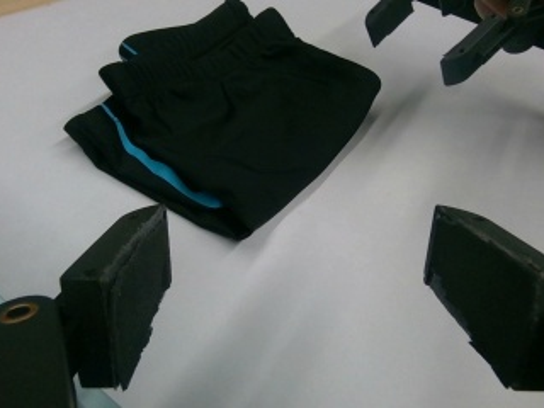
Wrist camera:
Query: What's the range from the camera to the surface at <131, 342> (centimeters)?
Result: Roughly 7.3 cm
Query: So is the folded black shorts at <238, 119> further from the camera than 60 cm, would you say?
Result: No
Query: I want to know how far the surface at <201, 237> is from the camera. (Unit: centimeters)
Result: Roughly 22.6 cm
Query: Please verify whether the lens is less than 34 cm from the surface at <213, 369>.
Result: Yes
Query: I want the one farther from the camera, the surface at <31, 232> or the surface at <396, 50>.
Result: The surface at <396, 50>
Query: In this picture, how far from the camera is the surface at <204, 243> (centimeters)?
Result: Roughly 22.4 cm
